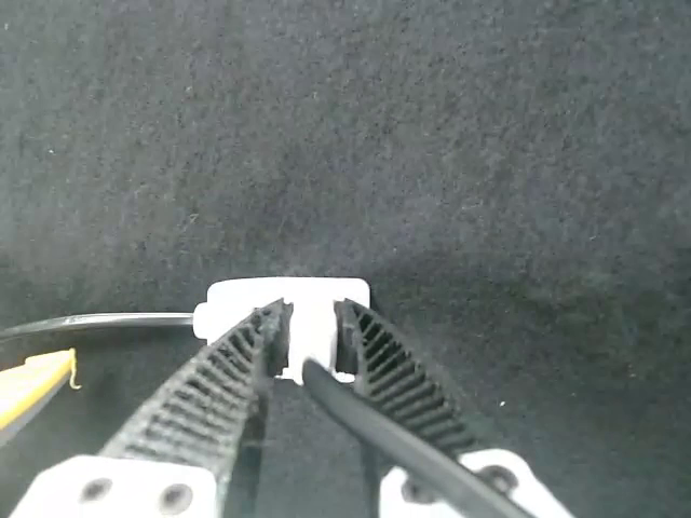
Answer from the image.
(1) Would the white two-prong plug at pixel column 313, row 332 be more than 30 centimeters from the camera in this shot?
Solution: No
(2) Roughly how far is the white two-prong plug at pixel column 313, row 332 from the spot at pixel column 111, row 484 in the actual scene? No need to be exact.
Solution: 6 centimeters
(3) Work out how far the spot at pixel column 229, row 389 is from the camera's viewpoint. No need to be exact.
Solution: 10 centimeters
